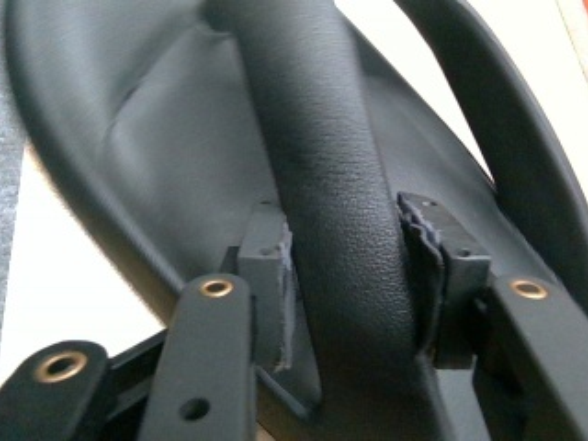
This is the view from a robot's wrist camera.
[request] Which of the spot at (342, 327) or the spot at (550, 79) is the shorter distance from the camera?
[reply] the spot at (342, 327)
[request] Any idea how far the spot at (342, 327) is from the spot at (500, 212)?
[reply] 10.8 cm
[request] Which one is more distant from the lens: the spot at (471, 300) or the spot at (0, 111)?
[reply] the spot at (0, 111)
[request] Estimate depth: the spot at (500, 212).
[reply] 15.9 cm
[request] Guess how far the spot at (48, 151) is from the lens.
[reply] 10.5 cm
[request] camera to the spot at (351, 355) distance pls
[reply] 8.4 cm
